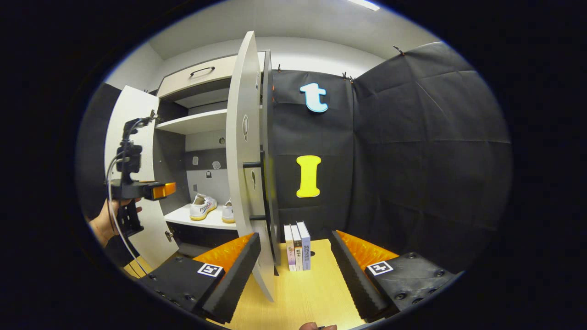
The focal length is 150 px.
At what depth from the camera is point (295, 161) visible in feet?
3.186

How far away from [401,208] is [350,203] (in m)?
0.481

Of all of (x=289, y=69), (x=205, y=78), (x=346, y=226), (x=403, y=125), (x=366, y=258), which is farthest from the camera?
(x=346, y=226)

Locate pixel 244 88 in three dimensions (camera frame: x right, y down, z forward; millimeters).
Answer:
(-86, -157, 209)

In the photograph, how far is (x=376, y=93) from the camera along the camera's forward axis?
0.726 meters

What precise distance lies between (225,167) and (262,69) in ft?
1.834

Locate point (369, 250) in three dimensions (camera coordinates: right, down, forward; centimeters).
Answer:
(6.0, 7.3, 8.9)

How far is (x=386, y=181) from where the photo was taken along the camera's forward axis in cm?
74.5

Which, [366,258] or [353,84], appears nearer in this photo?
[366,258]

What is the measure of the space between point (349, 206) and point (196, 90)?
4.191ft

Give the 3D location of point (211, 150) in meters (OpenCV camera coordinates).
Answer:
(-0.444, -0.110, 0.696)

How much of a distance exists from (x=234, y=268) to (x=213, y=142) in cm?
77.2

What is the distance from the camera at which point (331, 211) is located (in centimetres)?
105.3

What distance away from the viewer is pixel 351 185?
3.460ft

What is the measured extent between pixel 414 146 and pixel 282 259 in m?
0.928

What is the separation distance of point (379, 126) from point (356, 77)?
0.676 meters

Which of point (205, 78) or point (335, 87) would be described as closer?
point (205, 78)

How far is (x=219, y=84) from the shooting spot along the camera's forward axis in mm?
435

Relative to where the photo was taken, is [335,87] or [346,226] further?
[346,226]

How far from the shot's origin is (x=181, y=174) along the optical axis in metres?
0.630

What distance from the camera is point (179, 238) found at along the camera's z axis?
1.584 feet

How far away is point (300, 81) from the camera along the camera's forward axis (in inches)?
36.75

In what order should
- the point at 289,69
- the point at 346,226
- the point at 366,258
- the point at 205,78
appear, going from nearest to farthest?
the point at 366,258 < the point at 205,78 < the point at 289,69 < the point at 346,226
